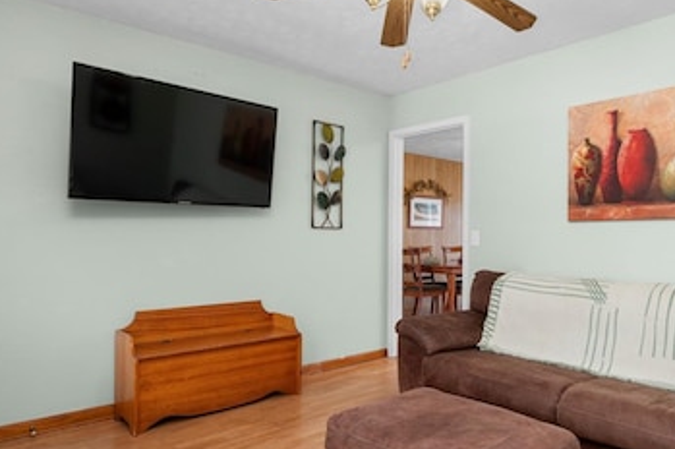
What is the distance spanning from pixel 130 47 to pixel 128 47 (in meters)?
0.01

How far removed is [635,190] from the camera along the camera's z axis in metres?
2.74

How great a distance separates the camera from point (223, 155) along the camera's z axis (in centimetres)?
356

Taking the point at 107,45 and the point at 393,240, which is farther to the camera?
the point at 393,240

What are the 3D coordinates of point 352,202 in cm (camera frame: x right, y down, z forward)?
(17, -19, 436)

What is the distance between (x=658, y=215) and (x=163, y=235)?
3089 millimetres

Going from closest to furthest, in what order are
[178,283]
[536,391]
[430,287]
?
[536,391]
[178,283]
[430,287]

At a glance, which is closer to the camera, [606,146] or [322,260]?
[606,146]

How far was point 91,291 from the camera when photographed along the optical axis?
10.8 ft

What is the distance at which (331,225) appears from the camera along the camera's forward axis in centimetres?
424

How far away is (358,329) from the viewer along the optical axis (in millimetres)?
4367

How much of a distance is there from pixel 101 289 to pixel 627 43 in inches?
139

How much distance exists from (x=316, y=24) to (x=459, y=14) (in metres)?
0.87

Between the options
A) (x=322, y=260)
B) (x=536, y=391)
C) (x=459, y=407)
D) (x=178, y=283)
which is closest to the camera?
(x=459, y=407)

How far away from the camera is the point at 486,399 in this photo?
2488 millimetres

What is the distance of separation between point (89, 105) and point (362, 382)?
2.52 meters

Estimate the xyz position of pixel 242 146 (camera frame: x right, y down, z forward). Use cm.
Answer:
(-62, -54, 363)

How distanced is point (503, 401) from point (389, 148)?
8.94ft

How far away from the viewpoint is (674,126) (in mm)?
2553

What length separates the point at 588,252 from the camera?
3.00 meters

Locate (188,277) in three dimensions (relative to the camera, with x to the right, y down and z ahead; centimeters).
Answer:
(-96, 36, 360)

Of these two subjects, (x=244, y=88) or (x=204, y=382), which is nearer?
(x=204, y=382)

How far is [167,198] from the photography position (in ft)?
11.0
